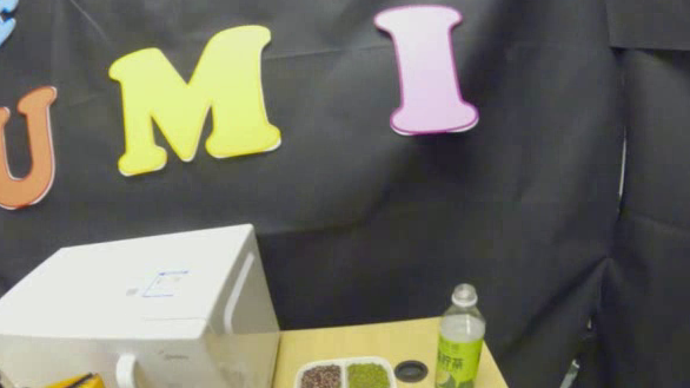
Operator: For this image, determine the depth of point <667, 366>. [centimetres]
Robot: 51.6
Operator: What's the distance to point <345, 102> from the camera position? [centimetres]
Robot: 73.1
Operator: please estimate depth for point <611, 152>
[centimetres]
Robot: 71.4
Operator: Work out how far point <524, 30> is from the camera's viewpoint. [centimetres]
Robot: 67.3
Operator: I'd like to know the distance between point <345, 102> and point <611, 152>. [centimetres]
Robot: 61.5
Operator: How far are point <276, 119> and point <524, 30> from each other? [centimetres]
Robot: 56.8
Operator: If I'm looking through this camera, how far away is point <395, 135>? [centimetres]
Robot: 74.0
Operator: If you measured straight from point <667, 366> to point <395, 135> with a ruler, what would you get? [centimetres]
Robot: 84.4
